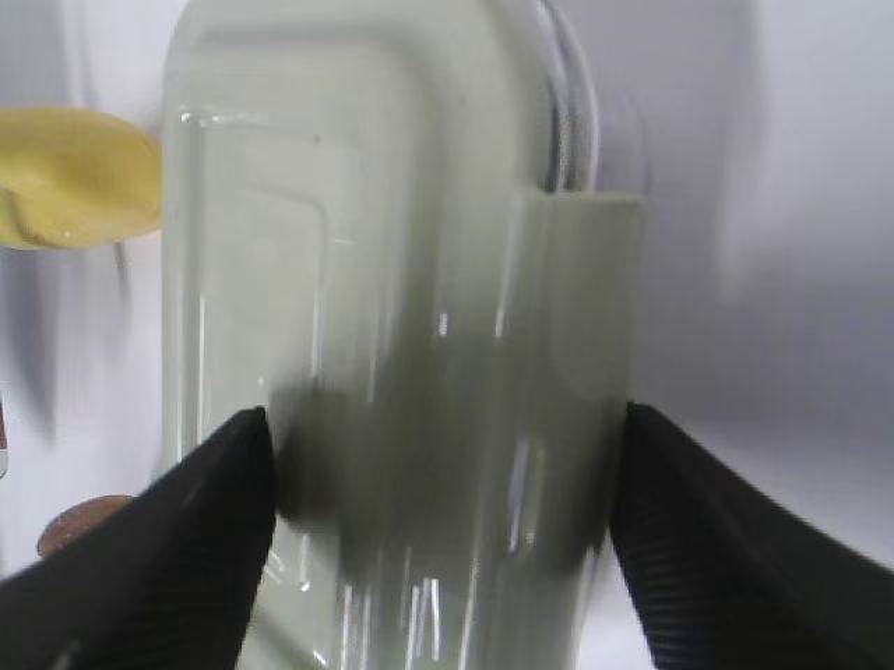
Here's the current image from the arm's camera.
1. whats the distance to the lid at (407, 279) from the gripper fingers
approx. 37 millimetres
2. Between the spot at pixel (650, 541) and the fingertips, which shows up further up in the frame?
the fingertips
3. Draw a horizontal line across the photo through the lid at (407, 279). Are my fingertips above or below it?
below
